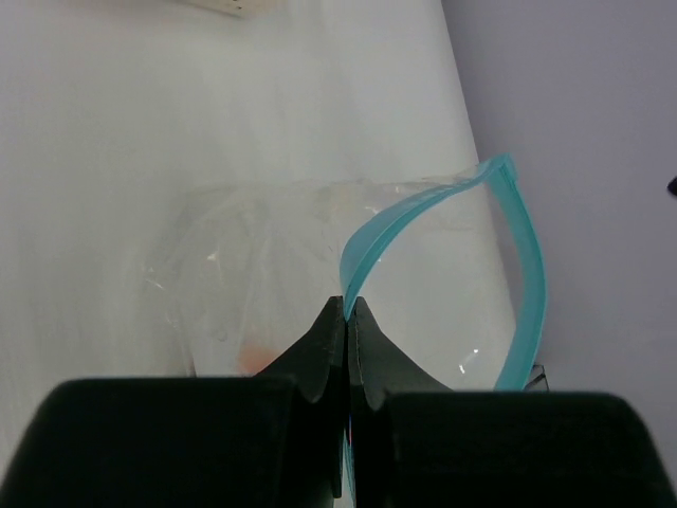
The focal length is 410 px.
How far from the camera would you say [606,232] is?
22.89 inches

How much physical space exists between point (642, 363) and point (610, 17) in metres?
0.475

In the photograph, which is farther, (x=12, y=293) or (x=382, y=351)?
(x=12, y=293)

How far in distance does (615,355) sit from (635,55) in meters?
0.410

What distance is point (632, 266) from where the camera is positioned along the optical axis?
564 millimetres

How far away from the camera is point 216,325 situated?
0.309m

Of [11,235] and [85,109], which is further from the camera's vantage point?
[85,109]

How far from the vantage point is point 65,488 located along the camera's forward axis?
2.9 centimetres

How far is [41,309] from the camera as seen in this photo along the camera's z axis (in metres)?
0.238

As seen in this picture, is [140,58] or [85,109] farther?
[140,58]

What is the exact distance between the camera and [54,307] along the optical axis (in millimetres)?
242

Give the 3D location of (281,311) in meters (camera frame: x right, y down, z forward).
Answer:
(-0.053, 0.048, 0.351)

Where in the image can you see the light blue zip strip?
(529, 286)

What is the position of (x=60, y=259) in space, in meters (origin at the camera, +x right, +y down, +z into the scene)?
(-0.172, 0.003, 0.249)

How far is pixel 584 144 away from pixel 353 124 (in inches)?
14.12

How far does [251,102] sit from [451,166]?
1.075 ft

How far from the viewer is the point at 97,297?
0.258m

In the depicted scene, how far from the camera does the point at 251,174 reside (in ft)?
1.170
